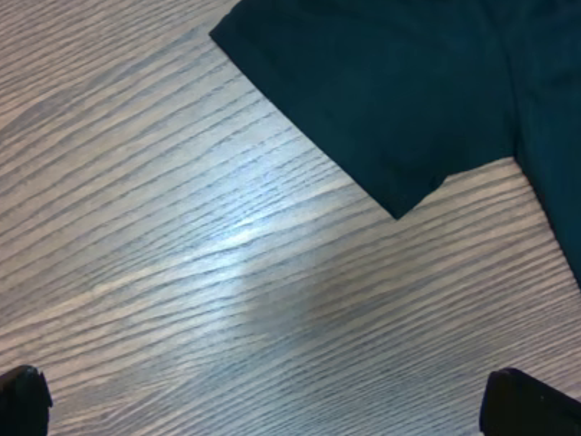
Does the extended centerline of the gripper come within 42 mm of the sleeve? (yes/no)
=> No
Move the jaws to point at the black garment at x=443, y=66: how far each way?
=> Translate 102 mm right and 41 mm up.
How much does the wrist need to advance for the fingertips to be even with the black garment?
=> About 210 mm along the axis.
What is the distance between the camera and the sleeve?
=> Around 271 mm.
